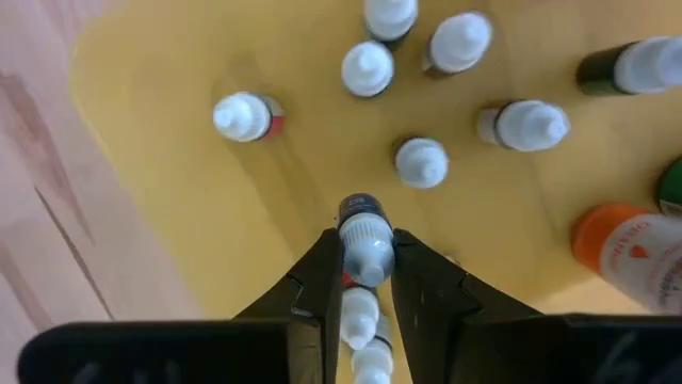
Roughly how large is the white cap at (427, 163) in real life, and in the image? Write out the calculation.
True span: about 2.0 cm
Endpoints: (395, 163), (448, 163)
Apparent span = 448 - 395 = 53 px
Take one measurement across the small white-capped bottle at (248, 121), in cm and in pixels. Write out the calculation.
True span: about 1.7 cm
Endpoints: (248, 93), (248, 141)
Apparent span = 141 - 93 = 48 px
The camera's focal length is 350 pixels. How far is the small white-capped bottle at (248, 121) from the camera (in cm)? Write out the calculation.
Distance from the camera = focal length * true span / apparent span = 350 * 1.7 / 48 = 12.4 cm
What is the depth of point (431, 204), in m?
0.164
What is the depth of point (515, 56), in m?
0.148
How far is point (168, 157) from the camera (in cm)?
16.7
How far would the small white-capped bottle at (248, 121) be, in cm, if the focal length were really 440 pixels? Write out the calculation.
Distance from the camera = focal length * true span / apparent span = 440 * 1.7 / 48 = 15.6 cm
